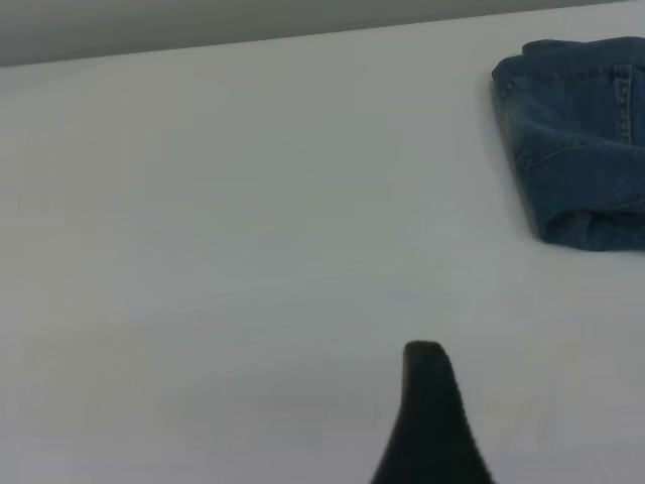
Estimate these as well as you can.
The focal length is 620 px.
What's the distance to pixel [480, 262] from the camera position in cm? No need to be exact.

54 centimetres

For this image, determine the depth of the pants seen at [578, 141]. Answer in cm. No need to be exact.

55 centimetres

depth from camera for pixel [524, 72]
Answer in cm. No need to be exact.

62 centimetres

Straight-line distance, the pants seen at [578, 141] to pixel [115, 92] in cm? No need to be exact.

47 centimetres

